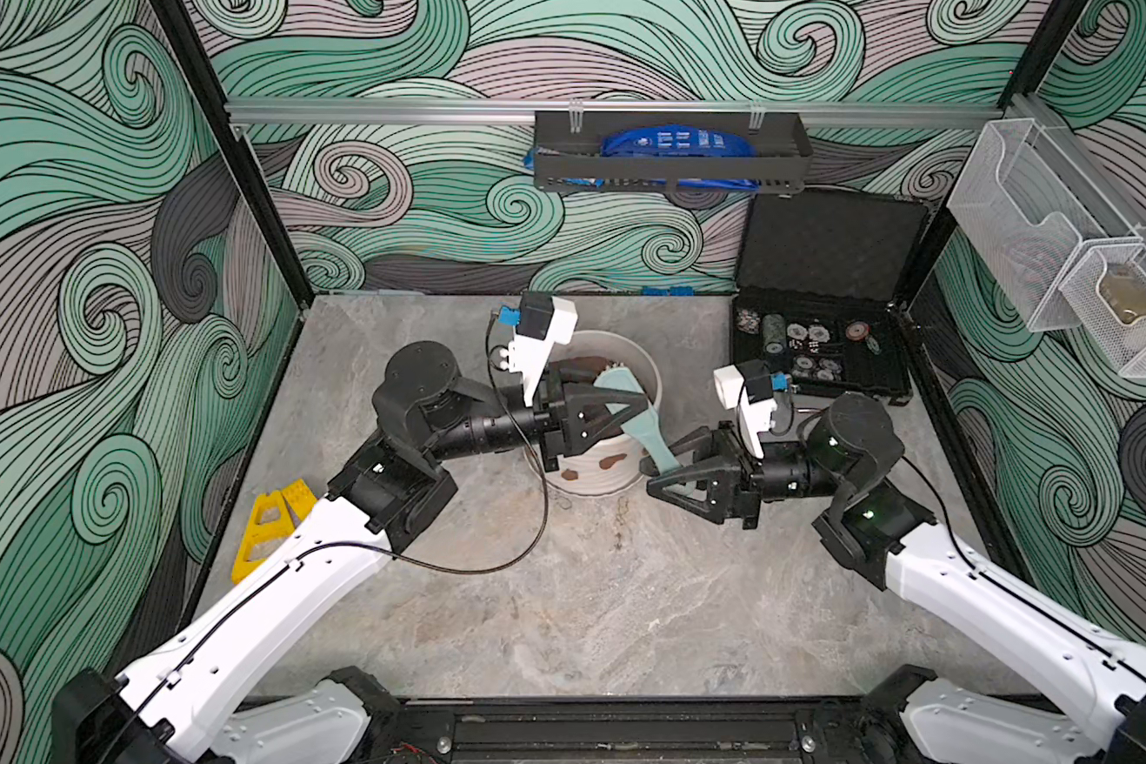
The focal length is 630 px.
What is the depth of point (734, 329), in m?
1.147
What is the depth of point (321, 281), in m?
1.248
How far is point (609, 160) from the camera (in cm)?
91.9
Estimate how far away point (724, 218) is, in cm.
115.9
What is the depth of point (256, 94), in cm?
96.0
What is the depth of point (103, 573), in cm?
74.7
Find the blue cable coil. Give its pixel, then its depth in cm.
(656, 140), 94.3 cm
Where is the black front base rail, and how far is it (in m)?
(430, 728), 0.760 m
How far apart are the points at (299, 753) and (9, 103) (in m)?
0.679
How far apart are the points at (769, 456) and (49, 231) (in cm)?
78.4
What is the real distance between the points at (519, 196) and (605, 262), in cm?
21.4
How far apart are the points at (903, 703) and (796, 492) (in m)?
0.249
